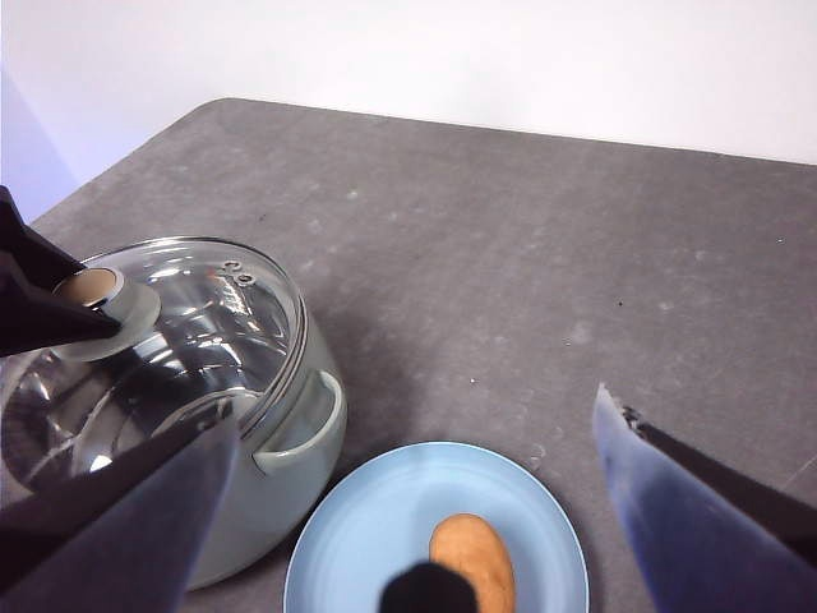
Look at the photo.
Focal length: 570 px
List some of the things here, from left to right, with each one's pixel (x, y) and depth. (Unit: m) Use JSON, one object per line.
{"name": "gray cooking pot", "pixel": [207, 323], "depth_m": 0.478}
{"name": "blue plate", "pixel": [381, 520], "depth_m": 0.434}

